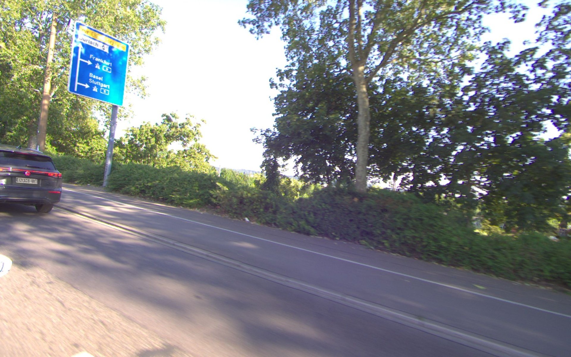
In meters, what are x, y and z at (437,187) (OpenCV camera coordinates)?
(5.28, 0.03, 10.29)

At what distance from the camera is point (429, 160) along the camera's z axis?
31.6 ft

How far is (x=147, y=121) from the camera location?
33578 millimetres

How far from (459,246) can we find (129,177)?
1425 cm

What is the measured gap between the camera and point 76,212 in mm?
8763

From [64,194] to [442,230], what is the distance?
9544 millimetres

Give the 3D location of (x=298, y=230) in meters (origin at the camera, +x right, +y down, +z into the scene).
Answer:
(0.38, 1.35, 9.49)

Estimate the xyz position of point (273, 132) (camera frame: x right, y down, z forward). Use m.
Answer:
(-0.63, -2.38, 13.51)

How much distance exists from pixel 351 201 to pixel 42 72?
25441mm

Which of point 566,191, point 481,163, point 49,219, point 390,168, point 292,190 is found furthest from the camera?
point 292,190

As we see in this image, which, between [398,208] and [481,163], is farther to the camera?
[481,163]

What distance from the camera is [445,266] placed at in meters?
7.40

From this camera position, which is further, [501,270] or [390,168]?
[390,168]

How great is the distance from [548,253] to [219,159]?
23970mm

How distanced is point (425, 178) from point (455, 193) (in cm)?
179

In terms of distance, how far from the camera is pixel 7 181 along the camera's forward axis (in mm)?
6208

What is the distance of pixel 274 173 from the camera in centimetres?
1822

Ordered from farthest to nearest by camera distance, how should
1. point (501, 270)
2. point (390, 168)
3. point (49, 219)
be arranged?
point (390, 168)
point (49, 219)
point (501, 270)

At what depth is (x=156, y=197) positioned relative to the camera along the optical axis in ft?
44.4

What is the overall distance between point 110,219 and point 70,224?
1.03 meters

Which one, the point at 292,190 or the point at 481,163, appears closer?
the point at 481,163

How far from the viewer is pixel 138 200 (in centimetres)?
1345

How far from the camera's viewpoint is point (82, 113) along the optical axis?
31.6 metres
